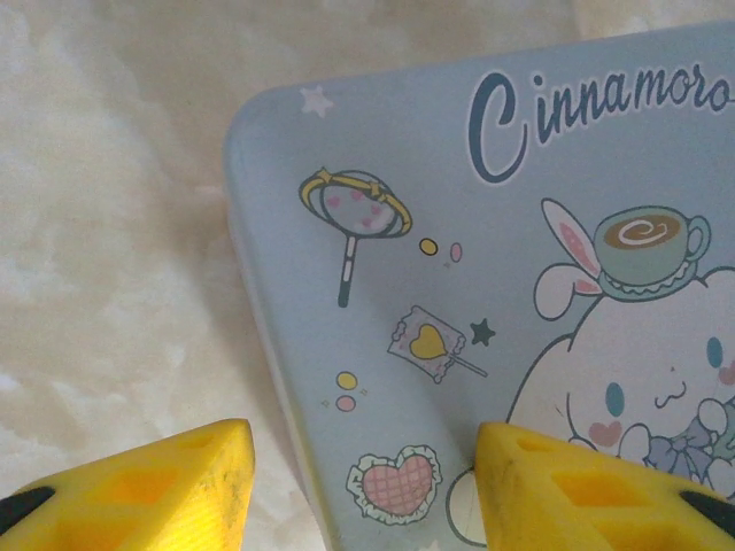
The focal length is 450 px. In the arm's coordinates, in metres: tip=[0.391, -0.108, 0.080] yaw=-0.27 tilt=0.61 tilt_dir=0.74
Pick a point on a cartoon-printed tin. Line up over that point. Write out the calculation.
Cartoon-printed tin: at (480, 240)
Going straight down, the gripper lands at: (363, 444)
Offset right in the image ≈ 0.022 m
Offset up in the image ≈ 0.042 m
Image right, in the arm's axes = (cos(yaw), sin(yaw)) = (cos(-0.27), sin(-0.27)) = (0.964, -0.267)
Image up, in the arm's axes = (-sin(yaw), cos(yaw)) = (0.267, 0.964)
Move = offset right * image right + offset up * image up = 0.022 * (0.964, -0.267) + 0.042 * (0.267, 0.964) = (0.032, 0.035) m
Goal = tip + move = (0.391, -0.108) + (0.032, 0.035) = (0.423, -0.073) m
Distance to move = sqrt(0.032^2 + 0.035^2) = 0.047 m
Lined up to begin with (within 0.02 m)? 0.047 >= 0.02, so no
